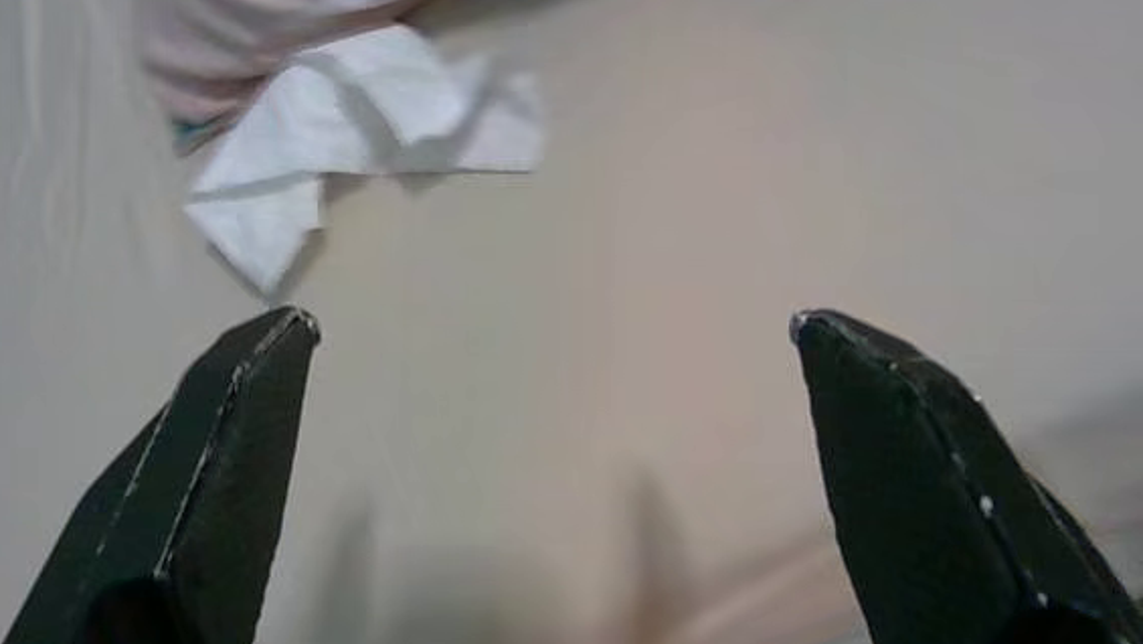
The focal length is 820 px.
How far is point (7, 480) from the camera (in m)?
0.340
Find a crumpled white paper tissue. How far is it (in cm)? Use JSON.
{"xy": [365, 132], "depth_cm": 29.5}
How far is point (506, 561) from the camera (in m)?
0.232
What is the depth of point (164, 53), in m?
0.351
